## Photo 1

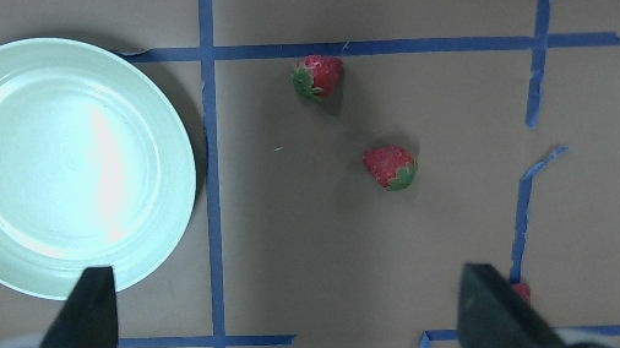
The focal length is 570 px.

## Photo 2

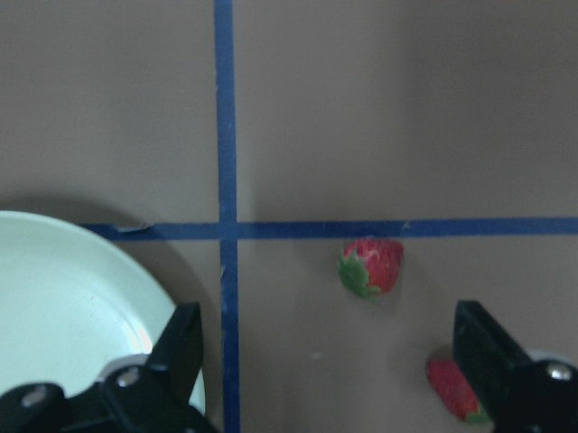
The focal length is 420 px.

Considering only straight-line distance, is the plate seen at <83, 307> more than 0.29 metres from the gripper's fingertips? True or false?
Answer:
False.
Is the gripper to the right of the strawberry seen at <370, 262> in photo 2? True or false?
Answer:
False.
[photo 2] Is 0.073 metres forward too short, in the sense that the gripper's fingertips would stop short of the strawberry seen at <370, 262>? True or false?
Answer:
False.
